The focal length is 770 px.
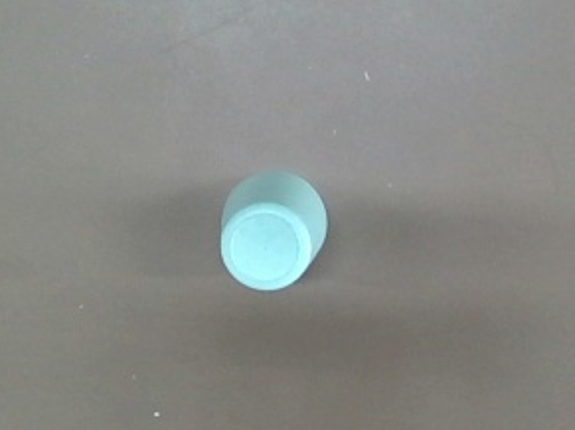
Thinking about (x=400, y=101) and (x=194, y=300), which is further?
(x=194, y=300)

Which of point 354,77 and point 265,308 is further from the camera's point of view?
point 265,308

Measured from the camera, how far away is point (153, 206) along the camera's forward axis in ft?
1.842

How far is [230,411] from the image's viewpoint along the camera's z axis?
589 mm

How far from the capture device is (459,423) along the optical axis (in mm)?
582

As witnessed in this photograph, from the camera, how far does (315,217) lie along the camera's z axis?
1.687ft

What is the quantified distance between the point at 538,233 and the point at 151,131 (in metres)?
0.290

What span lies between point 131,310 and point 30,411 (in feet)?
0.372

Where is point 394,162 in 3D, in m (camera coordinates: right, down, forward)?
(0.077, -0.038, 0.546)

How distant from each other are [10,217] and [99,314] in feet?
0.314

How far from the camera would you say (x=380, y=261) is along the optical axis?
561 millimetres

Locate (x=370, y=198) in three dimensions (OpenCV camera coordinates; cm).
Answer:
(6.0, -1.3, 55.2)

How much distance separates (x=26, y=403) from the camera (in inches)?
23.47

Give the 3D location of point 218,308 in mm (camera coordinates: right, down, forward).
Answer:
(-50, 69, 574)

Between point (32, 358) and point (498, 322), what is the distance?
1.148ft

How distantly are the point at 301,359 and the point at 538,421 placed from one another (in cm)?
18.7

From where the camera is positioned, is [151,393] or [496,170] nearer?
[496,170]

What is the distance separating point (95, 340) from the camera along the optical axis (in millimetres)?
583

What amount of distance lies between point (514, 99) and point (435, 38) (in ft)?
0.234

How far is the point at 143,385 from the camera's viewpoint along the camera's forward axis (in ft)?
1.931

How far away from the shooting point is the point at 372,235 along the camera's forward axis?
1.828ft
